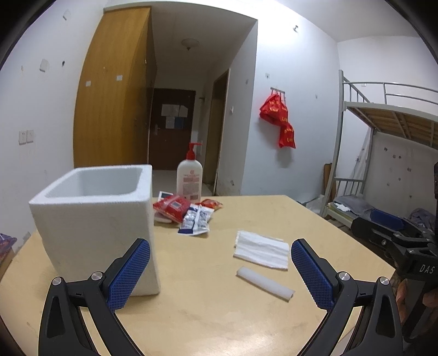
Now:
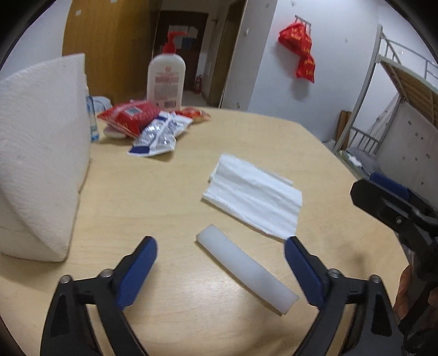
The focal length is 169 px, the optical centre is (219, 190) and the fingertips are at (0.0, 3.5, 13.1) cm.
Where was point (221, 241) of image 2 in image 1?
[250, 272]
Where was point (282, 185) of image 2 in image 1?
[276, 242]
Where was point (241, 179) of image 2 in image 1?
[253, 242]
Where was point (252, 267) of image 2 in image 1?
[267, 281]
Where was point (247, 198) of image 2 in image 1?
[257, 252]
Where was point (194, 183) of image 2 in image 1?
[226, 248]
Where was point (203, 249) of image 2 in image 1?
[241, 278]
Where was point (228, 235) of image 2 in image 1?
[253, 270]
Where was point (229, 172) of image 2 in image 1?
[245, 240]
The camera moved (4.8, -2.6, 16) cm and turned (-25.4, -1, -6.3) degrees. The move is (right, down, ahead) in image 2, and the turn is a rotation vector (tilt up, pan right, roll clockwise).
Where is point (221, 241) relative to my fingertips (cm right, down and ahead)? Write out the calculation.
In image 1: (250, 272)
Lens distortion: too large to triangulate
Estimated depth ≈ 14.7 cm
Right of the camera ≈ 0.2 cm
Down from the camera ≈ 4.6 cm
Offset = (right, down, depth) - fingertips = (0.2, 4.6, 14.7) - (0.0, 3.5, 13.1) = (0.2, 1.1, 1.6) cm
Between the fingers? maybe
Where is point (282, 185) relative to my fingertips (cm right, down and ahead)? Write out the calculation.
In image 1: (276, 242)
Lens distortion: too large to triangulate
Estimated depth ≈ 20.9 cm
Right of the camera ≈ 8.1 cm
Down from the camera ≈ -0.7 cm
Offset = (right, down, depth) - fingertips = (8.1, -0.7, 20.9) - (0.0, 3.5, 13.1) = (8.1, -4.2, 7.8) cm
Between the fingers? no
